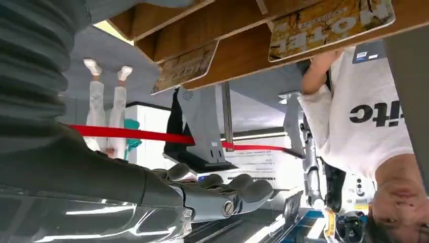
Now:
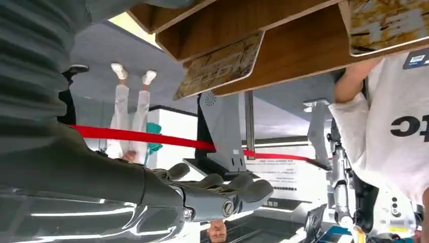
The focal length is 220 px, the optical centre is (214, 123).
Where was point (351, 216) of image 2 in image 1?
[322, 199]
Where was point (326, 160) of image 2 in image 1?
[301, 149]
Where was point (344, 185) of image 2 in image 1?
[316, 171]
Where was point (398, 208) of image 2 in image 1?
[362, 188]
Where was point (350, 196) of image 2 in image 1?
[321, 180]
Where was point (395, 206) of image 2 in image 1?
[359, 186]
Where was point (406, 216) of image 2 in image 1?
[369, 195]
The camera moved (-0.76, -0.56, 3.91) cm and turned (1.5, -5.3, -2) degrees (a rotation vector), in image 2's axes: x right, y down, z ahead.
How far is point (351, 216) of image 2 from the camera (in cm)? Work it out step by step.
In image 1: (322, 199)
Lens distortion: small
Without the rotation = (322, 199) rotated by (-1.5, 5.3, 2) degrees = (347, 214)
Disparity in x = 347 - 351 = -4 px, too small to triangulate
Depth by eye: about 158.3 cm
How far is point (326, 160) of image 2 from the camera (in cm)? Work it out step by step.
In image 1: (301, 149)
Lens distortion: small
Without the rotation = (301, 149) rotated by (-1.5, 5.3, 2) degrees = (325, 160)
Disparity in x = 325 - 326 = -1 px, too small to triangulate
Depth by eye: about 307.8 cm
